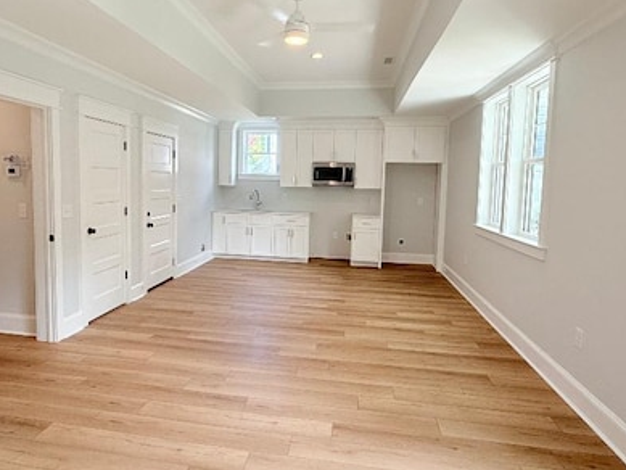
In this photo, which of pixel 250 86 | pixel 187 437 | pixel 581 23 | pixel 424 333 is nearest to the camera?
pixel 187 437

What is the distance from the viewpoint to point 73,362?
2974 mm

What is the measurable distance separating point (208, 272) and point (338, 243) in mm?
2468

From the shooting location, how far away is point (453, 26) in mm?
2633

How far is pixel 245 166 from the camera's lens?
292 inches

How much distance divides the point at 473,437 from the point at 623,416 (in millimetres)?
758

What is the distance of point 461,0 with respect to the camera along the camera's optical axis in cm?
227

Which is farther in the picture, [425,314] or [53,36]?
[425,314]

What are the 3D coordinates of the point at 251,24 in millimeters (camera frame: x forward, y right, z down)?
(3692, -605, -2026)

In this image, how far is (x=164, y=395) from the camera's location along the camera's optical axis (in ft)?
8.59

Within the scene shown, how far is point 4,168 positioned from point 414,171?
586 centimetres

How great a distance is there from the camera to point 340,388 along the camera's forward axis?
9.34 ft

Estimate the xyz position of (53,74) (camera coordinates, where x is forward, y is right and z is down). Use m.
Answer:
(3.02, -2.12, -1.31)

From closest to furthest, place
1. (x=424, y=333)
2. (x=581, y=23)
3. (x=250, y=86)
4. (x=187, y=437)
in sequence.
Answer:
(x=187, y=437), (x=581, y=23), (x=424, y=333), (x=250, y=86)

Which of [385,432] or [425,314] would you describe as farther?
[425,314]

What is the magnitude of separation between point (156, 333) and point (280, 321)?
1206 millimetres

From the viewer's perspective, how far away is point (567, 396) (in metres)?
2.85

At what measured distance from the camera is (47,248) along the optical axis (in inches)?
126

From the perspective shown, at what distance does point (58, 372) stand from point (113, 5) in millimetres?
2543

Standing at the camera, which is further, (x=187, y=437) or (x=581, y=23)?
(x=581, y=23)

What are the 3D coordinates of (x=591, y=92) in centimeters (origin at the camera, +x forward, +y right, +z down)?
(263, 172, -91)

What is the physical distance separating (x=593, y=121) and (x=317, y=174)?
4.56m

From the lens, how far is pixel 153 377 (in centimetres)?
284
